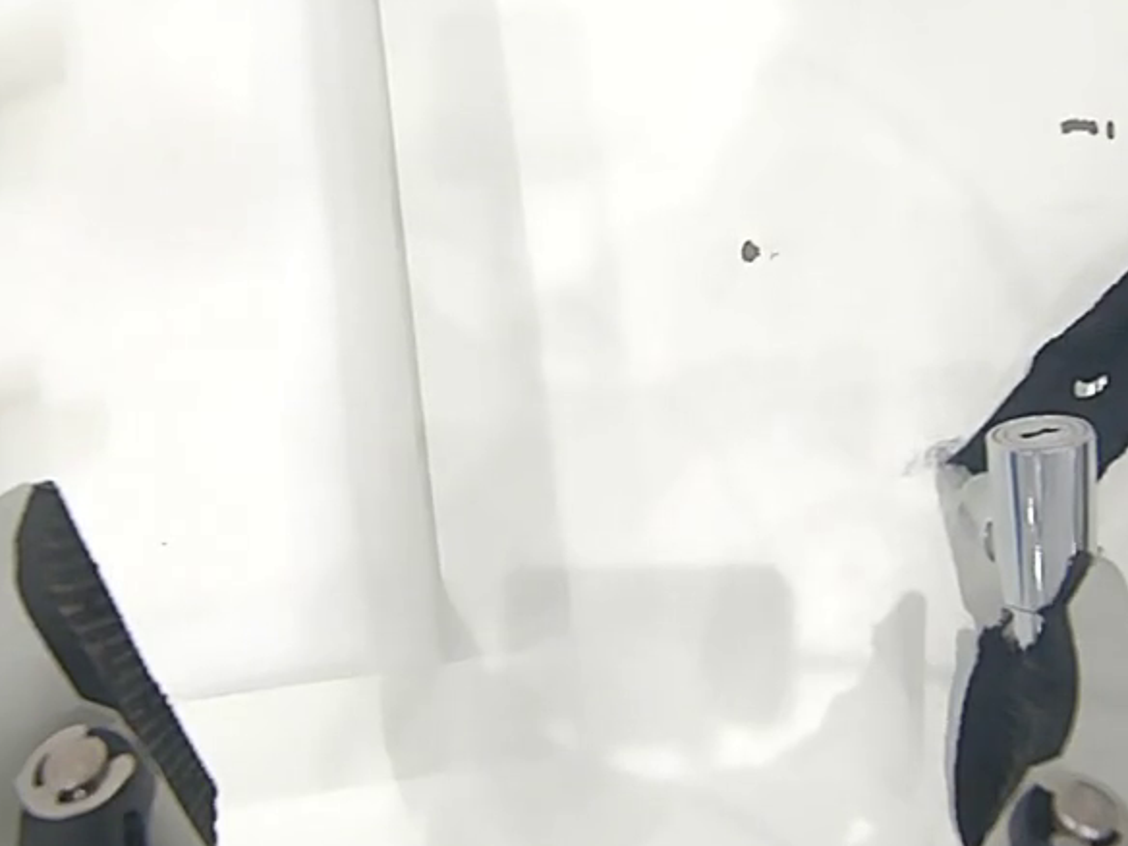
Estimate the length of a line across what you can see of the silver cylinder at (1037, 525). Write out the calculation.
Physical span ≈ 1.8 cm
Opposite edges: (990, 528), (1093, 523)
Span in the image = √((1093 - 990)² + (528 - 523)²) = 103 px
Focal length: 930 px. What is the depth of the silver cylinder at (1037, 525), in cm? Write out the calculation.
Distance from the camera = focal length × physical span / span in the image = 930 × 1.8 / 103 = 16.3 cm
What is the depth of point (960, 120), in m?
0.220
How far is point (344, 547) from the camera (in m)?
0.195
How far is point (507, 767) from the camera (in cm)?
22.4
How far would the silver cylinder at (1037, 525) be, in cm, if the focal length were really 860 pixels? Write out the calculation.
Distance from the camera = focal length × physical span / span in the image = 860 × 1.8 / 103 = 15.0 cm
